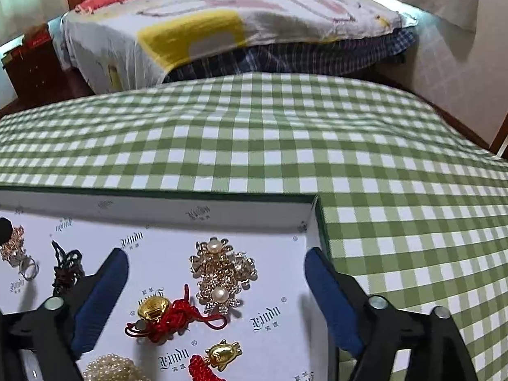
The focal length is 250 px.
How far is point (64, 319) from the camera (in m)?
0.06
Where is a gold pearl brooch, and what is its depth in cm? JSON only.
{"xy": [224, 272], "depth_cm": 14.9}
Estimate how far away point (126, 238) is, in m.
0.18
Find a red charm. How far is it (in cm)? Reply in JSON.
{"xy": [202, 374], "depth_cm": 10.6}
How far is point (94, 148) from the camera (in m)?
0.26
